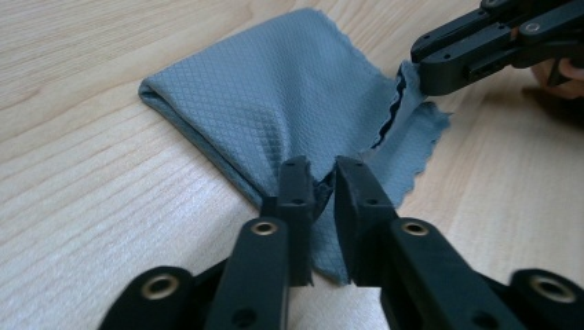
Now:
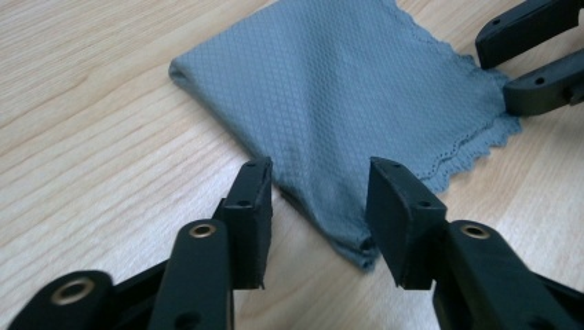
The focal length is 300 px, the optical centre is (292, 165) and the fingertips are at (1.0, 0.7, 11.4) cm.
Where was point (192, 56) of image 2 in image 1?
[166, 75]
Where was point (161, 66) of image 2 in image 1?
[128, 84]
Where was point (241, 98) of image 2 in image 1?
[223, 113]
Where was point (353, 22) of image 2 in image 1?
[314, 51]
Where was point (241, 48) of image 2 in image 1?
[217, 65]
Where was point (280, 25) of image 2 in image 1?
[252, 45]
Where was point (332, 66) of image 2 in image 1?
[298, 88]
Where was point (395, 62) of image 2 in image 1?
[350, 91]
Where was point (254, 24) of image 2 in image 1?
[226, 45]
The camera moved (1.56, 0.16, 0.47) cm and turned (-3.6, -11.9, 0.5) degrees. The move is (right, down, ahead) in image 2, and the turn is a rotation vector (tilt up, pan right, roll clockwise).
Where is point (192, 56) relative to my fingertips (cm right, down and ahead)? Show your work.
In image 1: (166, 75)
Lens distortion: small
With the camera's turn undone = (166, 75) rotated by (3.6, 11.9, -0.5) degrees = (232, 61)
Disparity in x = 232 - 192 = 40 px
Pixels from centre = 232 - 292 = -60 px
Depth = (focal length × move right - pixels from centre × move ahead) / disparity = (300 × 1.56 - (-60) × 0.47) / 40 = (468 - (-28.2)) / 40 = 496.2 / 40 = 12.4 cm
Right of the camera = (x - centre x) × depth / focal length = (192 - 292) × 12.4 / 300 = -4.1 cm
Down from the camera = (y - centre y) × depth / focal length = (56 - 165) × 12.4 / 300 = -4.5 cm
Offset = (right, down, depth) - fingertips = (-4.1, -4.5, 12.4) - (1.0, 0.7, 11.4) = (-5.1, -5.2, 1.0) cm
Would the fingertips close on that exact spot? no
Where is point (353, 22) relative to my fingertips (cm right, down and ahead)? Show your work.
In image 1: (314, 51)
Lens distortion: small
With the camera's turn undone = (314, 51) rotated by (3.6, 11.9, -0.5) degrees = (379, 23)
Disparity in x = 379 - 353 = 26 px
Pixels from centre = 379 - 292 = 87 px
Depth = (focal length × move right - pixels from centre × move ahead) / disparity = (300 × 1.56 - 87 × 0.47) / 26 = (468 - 40.89) / 26 = 427.11 / 26 = 16.4 cm
Right of the camera = (x - centre x) × depth / focal length = (353 - 292) × 16.4 / 300 = 3.3 cm
Down from the camera = (y - centre y) × depth / focal length = (22 - 165) × 16.4 / 300 = -7.8 cm
Offset = (right, down, depth) - fingertips = (3.3, -7.8, 16.4) - (1.0, 0.7, 11.4) = (2.3, -8.5, 5.0) cm
Would the fingertips close on that exact spot? no
